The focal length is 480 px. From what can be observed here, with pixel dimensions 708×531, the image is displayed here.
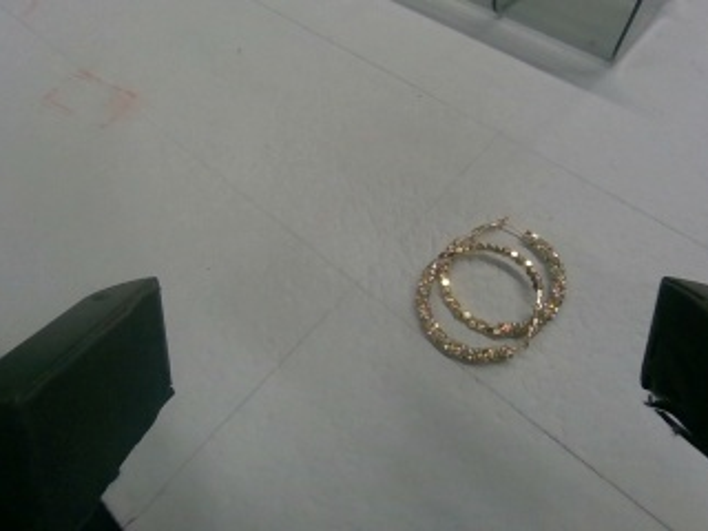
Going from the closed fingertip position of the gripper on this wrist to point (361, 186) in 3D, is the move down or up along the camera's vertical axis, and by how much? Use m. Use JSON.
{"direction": "up", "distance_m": 0.039}

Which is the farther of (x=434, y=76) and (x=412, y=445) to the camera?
(x=434, y=76)

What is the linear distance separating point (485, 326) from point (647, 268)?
6.4cm

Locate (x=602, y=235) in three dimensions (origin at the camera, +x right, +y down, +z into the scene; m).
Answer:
(0.094, -0.011, 0.180)

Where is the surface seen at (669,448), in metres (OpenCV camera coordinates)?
(0.097, 0.056, 0.146)

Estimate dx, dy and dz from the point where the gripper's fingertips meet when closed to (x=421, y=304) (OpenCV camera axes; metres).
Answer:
(0.014, 0.007, 0.060)

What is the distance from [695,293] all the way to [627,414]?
0.088 metres

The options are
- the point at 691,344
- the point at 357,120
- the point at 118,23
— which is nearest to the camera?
the point at 691,344

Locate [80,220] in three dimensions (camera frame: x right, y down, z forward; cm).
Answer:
(-11.6, -1.9, 20.5)

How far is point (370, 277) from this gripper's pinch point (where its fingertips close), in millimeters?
68

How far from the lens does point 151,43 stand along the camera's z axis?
0.830ft

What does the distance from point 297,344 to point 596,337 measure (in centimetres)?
10.3

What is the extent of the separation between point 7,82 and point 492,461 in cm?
28.9

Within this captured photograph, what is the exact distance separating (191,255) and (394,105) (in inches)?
4.38

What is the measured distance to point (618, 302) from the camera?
0.168 meters

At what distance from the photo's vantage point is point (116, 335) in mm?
73

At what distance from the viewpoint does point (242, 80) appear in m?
0.234

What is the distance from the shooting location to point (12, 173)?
0.220 meters

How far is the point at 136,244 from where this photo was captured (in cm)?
19.7

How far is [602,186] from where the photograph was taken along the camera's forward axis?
0.189 metres

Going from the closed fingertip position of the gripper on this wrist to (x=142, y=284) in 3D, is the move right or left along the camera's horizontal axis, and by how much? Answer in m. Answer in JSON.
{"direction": "left", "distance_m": 0.048}

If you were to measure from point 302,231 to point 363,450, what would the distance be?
0.086 metres

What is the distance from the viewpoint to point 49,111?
9.30 inches

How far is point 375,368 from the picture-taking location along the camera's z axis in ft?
0.540

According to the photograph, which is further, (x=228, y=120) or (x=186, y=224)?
(x=228, y=120)

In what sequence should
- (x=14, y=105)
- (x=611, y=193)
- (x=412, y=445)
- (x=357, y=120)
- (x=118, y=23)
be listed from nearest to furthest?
(x=412, y=445) → (x=611, y=193) → (x=357, y=120) → (x=14, y=105) → (x=118, y=23)

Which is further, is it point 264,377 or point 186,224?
point 186,224
